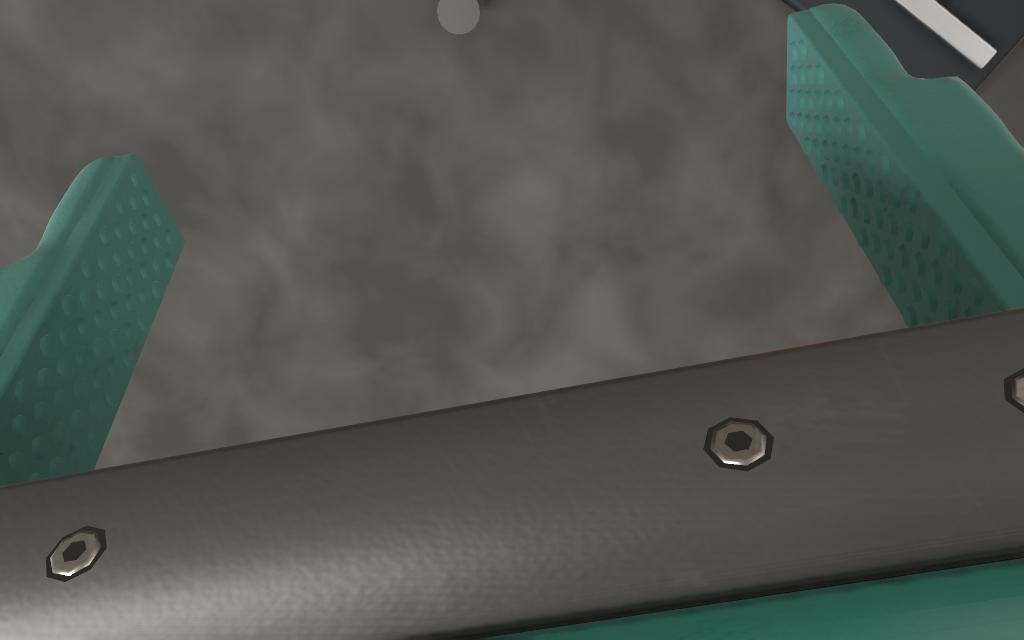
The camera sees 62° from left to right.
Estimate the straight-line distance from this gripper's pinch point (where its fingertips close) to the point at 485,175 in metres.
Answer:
0.191

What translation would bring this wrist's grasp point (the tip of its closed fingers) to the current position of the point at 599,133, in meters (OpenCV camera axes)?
(0.042, -0.040, 0.182)

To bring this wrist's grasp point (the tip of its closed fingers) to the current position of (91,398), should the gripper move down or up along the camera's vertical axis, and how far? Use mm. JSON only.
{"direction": "down", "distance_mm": 43}

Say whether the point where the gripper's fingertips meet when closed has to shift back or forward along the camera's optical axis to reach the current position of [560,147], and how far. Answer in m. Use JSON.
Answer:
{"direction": "forward", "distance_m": 0.184}

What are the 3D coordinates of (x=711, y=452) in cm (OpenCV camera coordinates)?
(1.4, 0.9, 6.0)

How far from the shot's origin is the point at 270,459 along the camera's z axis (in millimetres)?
69

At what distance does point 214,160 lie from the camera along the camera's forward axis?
337 mm

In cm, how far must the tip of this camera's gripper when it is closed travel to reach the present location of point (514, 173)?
19.1

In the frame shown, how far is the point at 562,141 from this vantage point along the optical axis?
0.332 metres

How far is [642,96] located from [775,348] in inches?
4.98

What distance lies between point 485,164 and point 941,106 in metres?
0.240

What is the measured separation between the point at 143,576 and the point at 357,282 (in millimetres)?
302

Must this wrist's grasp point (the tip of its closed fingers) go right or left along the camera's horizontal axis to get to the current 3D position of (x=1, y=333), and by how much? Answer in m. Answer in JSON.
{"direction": "left", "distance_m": 0.059}

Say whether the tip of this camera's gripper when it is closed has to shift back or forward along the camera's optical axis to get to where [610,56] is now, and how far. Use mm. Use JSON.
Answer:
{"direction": "forward", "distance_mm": 169}

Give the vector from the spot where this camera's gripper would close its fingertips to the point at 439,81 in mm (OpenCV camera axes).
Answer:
(-19, -58, 173)

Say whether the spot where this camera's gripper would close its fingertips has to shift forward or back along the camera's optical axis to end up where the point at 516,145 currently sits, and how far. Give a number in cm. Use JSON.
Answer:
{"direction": "forward", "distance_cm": 18.4}

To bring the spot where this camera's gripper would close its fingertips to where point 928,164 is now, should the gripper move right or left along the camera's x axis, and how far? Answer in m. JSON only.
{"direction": "right", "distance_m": 0.058}

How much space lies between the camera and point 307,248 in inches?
13.91

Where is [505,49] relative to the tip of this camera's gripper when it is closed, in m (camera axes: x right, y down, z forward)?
(0.006, -0.068, 0.168)

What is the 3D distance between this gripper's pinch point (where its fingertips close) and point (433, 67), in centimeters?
18.3
